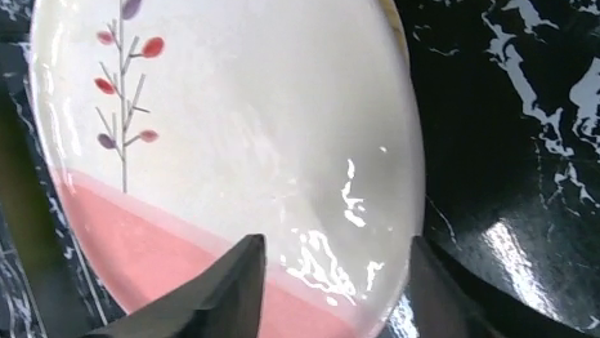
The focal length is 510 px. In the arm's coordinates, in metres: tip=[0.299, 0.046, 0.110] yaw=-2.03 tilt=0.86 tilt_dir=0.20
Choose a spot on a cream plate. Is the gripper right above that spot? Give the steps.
Cream plate: at (222, 85)
Where the gripper would land: (364, 234)
Gap right in the picture ≈ -0.060 m
Gap up in the picture ≈ 0.045 m
Picture right, in the arm's axes = (cos(yaw), sin(yaw)) = (cos(-2.03), sin(-2.03)) = (-0.443, -0.896)
Picture up, in the arm's axes = (-sin(yaw), cos(yaw)) = (0.896, -0.443)
Move = gap right × picture right + gap up × picture up = -0.060 × (-0.443, -0.896) + 0.045 × (0.896, -0.443) = (0.067, 0.034) m
New position = tip + move = (0.299, 0.046) + (0.067, 0.034) = (0.366, 0.080) m
Length of the move = √(0.067² + 0.034²) = 0.075 m
Lined up (within 0.02 m)? 0.075 ≥ 0.02, so no
